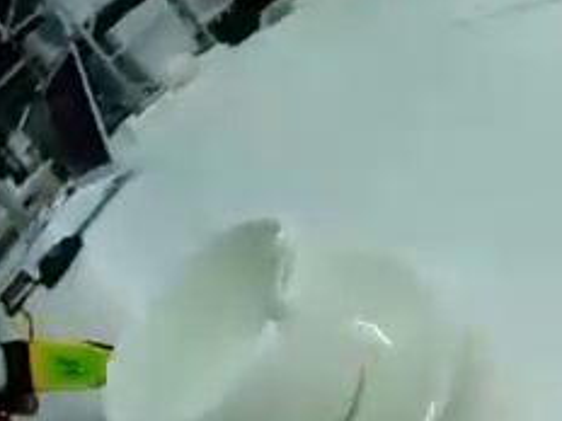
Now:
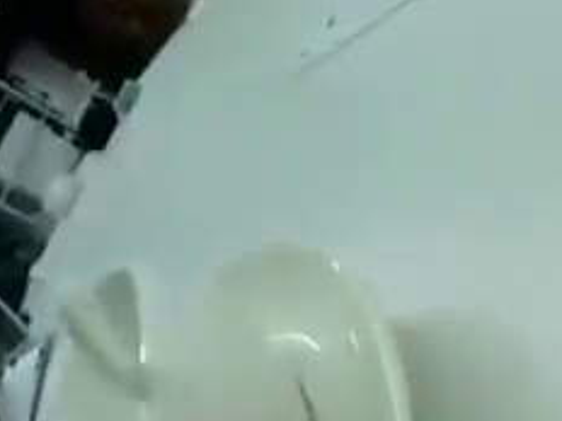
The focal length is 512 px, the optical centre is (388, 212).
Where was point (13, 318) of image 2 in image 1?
[101, 142]
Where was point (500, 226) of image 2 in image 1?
out of view
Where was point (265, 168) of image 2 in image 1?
[420, 72]
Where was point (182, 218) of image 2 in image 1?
[321, 98]
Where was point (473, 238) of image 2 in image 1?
out of view
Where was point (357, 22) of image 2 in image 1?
out of view
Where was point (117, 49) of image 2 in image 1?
out of view
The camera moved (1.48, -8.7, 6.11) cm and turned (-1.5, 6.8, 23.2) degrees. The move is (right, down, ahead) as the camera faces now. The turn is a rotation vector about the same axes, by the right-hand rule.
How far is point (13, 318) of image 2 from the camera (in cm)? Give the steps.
Same point in image 1: (101, 142)
Lens distortion: too large to triangulate
Depth by eye ≈ 64.5 cm
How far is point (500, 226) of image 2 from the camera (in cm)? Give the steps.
Same point in image 1: out of view, so can't triangulate
Depth by eye ≈ 18.2 cm
